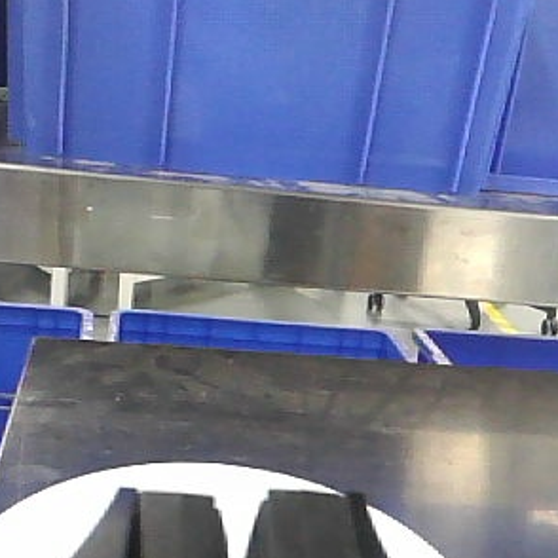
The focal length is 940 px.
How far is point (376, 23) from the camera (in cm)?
58.8
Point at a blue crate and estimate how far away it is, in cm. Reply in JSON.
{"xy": [336, 57], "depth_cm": 59.3}
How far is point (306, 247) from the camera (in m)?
0.594
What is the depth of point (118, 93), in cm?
58.7
